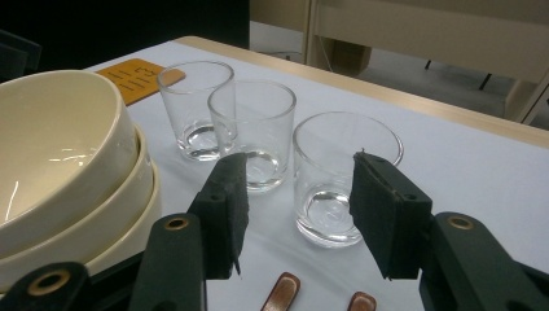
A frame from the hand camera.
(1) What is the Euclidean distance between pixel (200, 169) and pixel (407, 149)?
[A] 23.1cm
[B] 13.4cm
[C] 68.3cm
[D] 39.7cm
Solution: A
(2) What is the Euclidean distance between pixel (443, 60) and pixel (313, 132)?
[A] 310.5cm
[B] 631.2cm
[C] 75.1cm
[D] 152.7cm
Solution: D
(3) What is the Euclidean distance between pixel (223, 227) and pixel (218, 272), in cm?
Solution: 1.5cm
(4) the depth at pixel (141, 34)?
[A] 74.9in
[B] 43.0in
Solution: B
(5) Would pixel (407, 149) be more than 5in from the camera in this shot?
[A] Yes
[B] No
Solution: A
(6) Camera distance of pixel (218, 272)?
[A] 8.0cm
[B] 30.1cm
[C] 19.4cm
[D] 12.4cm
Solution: A
